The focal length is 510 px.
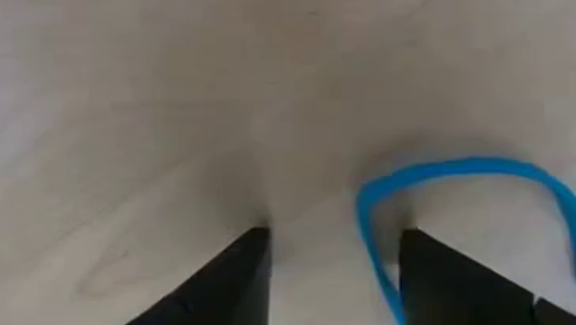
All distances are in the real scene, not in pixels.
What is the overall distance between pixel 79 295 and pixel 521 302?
9.0 cm

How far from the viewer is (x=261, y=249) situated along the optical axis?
0.09 m

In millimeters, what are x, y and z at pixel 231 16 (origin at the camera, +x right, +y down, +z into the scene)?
(-10, -26, 90)

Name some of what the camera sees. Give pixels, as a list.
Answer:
- blue rubber band [480, 211]

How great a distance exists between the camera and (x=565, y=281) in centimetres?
11.5

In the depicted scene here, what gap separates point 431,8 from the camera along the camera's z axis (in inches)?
3.56

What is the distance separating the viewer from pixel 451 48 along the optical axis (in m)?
0.09

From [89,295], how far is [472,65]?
0.09m

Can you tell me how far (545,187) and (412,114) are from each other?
32 mm

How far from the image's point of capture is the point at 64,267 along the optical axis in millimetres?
110

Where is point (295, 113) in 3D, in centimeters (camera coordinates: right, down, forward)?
(0.1, -0.9, 9.8)

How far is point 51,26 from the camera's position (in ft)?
0.29

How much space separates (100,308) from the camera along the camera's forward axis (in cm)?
11.5

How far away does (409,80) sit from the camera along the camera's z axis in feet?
0.31

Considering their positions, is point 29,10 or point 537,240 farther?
point 537,240

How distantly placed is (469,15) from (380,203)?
39 millimetres

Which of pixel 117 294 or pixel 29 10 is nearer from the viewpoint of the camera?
pixel 29 10
